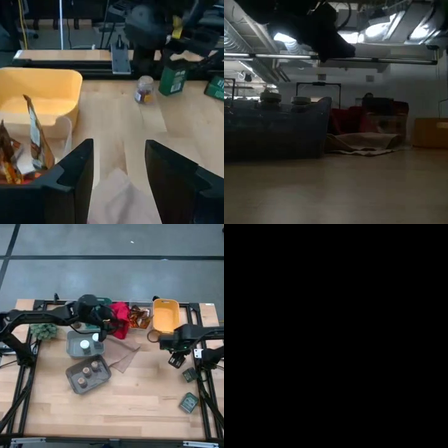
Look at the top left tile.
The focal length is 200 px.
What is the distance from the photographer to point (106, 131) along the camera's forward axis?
1.430 ft

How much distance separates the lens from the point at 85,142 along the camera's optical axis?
9.9 cm

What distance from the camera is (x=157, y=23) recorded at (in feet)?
0.903

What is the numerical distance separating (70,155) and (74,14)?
3.314m

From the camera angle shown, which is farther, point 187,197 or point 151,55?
point 151,55

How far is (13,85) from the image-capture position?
461 mm

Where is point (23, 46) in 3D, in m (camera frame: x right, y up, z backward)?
(-1.141, 0.843, -2.503)

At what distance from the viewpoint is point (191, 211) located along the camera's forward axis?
6.2 cm

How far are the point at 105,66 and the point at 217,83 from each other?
307 mm

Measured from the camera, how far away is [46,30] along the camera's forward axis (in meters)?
3.231

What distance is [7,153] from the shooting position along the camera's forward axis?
270 mm

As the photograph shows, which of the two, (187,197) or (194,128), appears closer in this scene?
(187,197)

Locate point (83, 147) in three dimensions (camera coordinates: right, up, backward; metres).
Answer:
(-0.013, -0.016, -0.091)

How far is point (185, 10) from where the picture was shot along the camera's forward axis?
0.293 metres

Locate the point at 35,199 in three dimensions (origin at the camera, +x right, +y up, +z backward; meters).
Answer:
(-0.013, -0.015, -0.034)

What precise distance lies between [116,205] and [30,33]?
328.8 centimetres

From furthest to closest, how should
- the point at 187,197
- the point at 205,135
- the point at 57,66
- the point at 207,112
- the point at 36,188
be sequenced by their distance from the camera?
the point at 57,66, the point at 207,112, the point at 205,135, the point at 187,197, the point at 36,188

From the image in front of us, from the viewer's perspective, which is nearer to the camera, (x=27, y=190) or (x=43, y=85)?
(x=27, y=190)

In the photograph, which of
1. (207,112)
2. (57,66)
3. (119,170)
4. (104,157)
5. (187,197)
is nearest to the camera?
(187,197)

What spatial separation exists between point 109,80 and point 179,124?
22.9 centimetres

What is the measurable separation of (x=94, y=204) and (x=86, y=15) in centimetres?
319.1

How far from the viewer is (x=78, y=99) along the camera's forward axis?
38.1 cm

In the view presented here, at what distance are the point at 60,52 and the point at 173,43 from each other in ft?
1.488
